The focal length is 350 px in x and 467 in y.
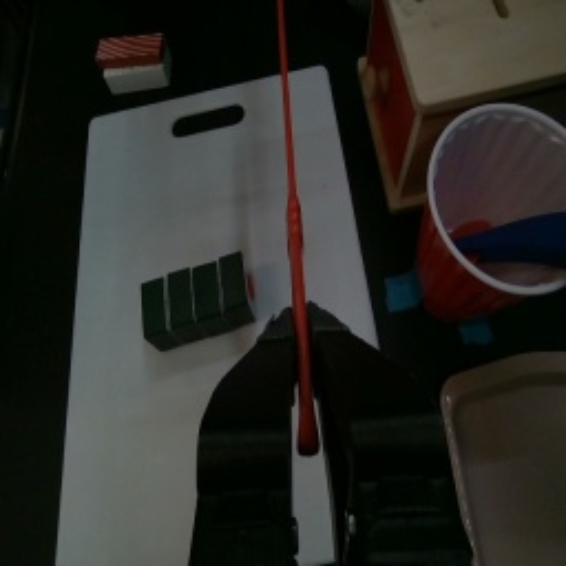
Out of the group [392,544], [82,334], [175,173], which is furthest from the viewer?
[175,173]

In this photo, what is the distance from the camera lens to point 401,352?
0.968 feet

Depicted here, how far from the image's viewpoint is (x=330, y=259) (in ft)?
1.077

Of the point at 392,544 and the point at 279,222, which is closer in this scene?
the point at 392,544

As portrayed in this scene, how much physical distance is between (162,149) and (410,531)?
1.297 ft

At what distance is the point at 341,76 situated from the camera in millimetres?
401

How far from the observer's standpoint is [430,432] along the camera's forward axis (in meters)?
0.072

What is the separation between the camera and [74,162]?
15.74 inches

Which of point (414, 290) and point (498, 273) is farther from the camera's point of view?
point (414, 290)

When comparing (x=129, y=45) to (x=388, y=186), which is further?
(x=129, y=45)

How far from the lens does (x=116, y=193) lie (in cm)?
37.9

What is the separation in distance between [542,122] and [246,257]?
24.3 cm

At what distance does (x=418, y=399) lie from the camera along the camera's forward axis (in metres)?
0.078

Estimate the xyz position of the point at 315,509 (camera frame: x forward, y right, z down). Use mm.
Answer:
(263, 23, 129)

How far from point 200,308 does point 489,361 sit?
24.2 centimetres

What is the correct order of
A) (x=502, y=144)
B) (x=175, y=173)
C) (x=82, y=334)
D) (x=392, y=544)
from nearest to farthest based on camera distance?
(x=392, y=544)
(x=502, y=144)
(x=82, y=334)
(x=175, y=173)

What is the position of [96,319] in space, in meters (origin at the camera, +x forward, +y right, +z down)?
(0.333, -0.183, 0.026)

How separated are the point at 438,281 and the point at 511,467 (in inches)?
4.79

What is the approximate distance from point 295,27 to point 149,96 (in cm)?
19.3

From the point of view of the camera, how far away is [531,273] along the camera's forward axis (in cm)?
23.4

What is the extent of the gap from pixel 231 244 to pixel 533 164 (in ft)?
0.831

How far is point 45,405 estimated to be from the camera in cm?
31.0

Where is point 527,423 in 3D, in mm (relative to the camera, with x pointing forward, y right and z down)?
(265, 188, 81)
